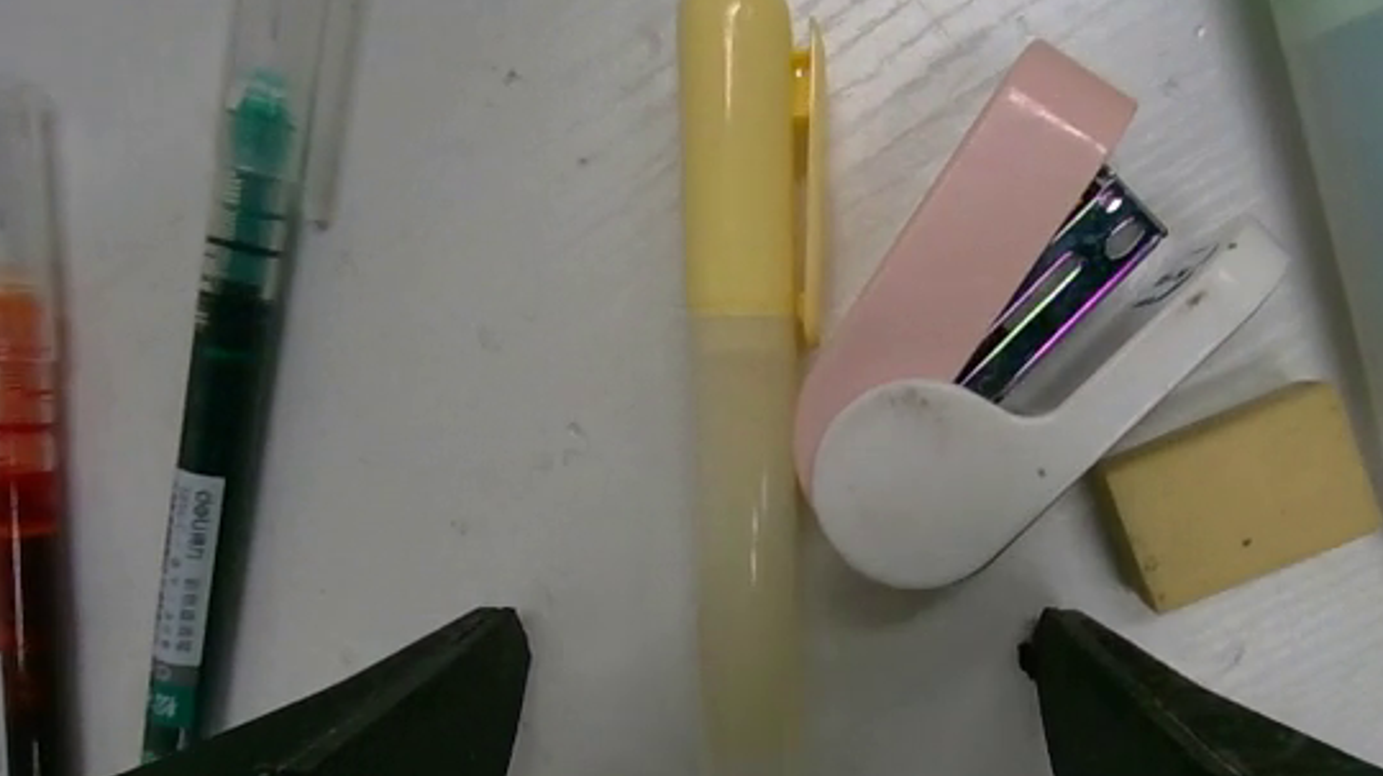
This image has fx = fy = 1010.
Which vertical line of a 3x3 composition grid lies closer to the small yellowish block located at x=1251, y=493: left or right? Format: JSON -> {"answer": "right"}
One statement says the small yellowish block located at x=1251, y=493 is right of the image centre; another says it is left. Which should be accepted, the second or the first? Format: JSON -> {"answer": "the first"}
